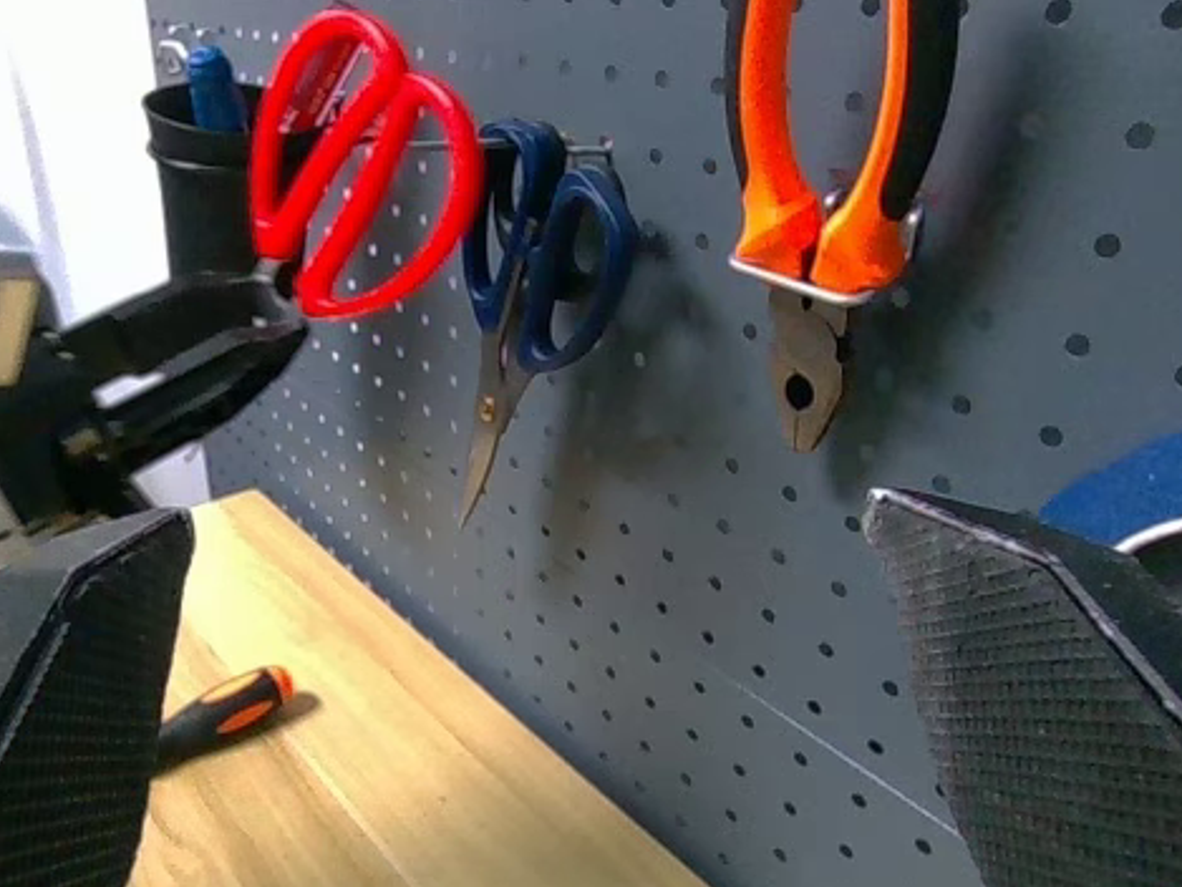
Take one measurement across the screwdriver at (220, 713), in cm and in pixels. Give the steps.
Actual span ≈ 3.0 cm
Edge pixels: (208, 688), (235, 743)
Span in the image = √((235 - 208)² + (743 - 688)²) = 61 px
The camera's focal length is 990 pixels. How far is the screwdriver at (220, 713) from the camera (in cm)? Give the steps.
Distance = focal length × actual span / span in the image = 990 × 3.0 / 61 = 48.7 cm
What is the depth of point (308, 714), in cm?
51.1
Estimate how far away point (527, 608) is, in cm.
48.5
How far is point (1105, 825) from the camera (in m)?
0.069
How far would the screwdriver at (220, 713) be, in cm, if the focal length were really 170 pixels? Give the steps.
Distance = focal length × actual span / span in the image = 170 × 3.0 / 61 = 8.4 cm
